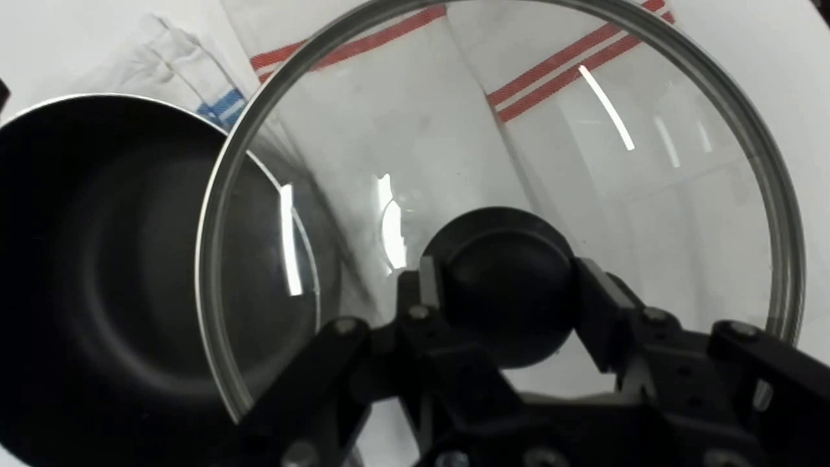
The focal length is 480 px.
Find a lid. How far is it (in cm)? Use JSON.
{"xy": [546, 107], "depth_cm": 35.5}
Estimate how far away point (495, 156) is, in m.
0.360
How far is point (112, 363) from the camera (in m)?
0.377
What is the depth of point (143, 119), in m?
0.313
